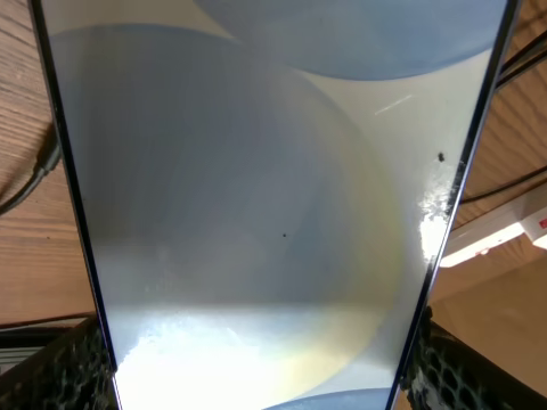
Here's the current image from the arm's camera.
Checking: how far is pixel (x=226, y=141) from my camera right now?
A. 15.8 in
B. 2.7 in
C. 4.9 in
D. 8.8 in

B

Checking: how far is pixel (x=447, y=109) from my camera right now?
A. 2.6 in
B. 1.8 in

A

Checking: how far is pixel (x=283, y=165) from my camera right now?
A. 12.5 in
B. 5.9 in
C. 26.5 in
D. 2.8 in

D

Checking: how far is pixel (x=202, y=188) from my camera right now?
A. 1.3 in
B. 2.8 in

B

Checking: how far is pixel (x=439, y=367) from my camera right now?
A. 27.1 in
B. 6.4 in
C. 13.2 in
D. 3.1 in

D

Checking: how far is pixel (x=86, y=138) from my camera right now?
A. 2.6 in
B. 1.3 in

A

